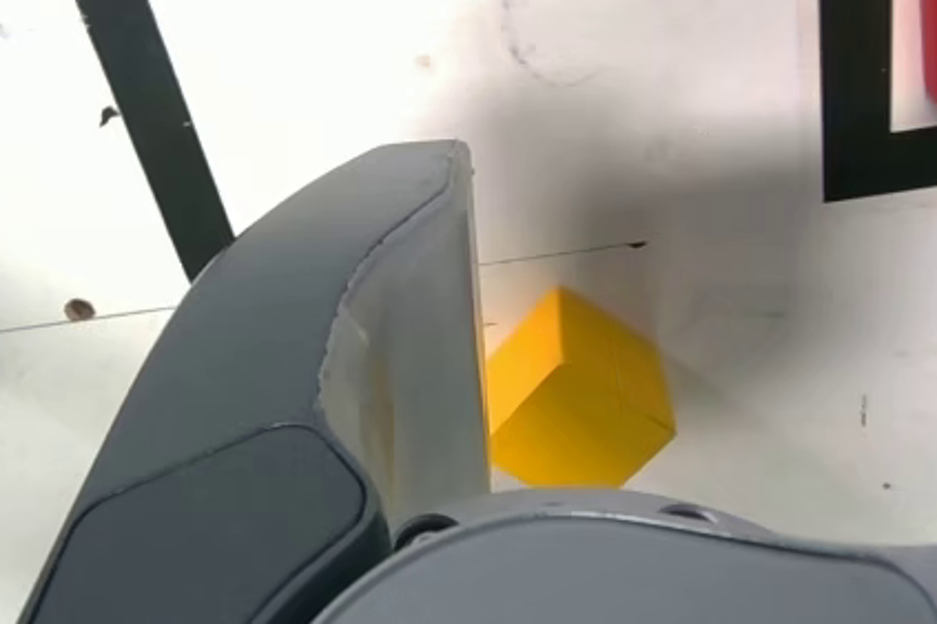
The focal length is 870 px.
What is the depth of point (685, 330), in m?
0.264
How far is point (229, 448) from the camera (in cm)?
7.3
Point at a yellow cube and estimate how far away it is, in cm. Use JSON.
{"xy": [577, 383], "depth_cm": 22.7}
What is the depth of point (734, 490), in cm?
29.1
